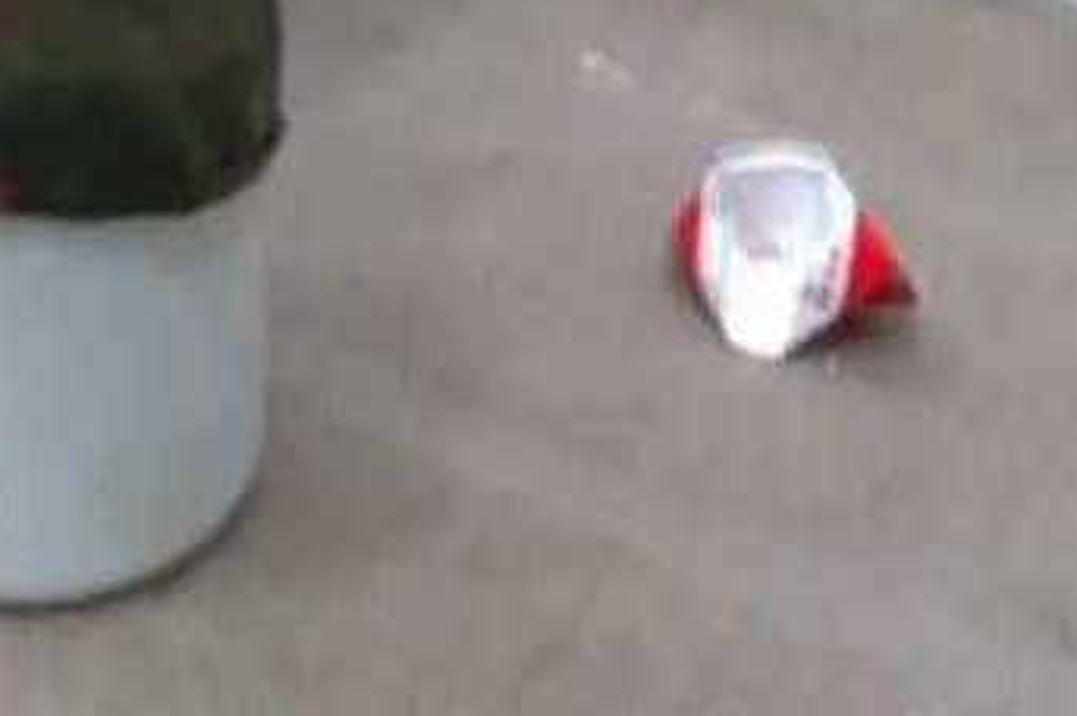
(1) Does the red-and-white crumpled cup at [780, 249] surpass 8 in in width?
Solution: No
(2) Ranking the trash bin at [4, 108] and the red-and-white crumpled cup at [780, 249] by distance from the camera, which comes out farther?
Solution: red-and-white crumpled cup
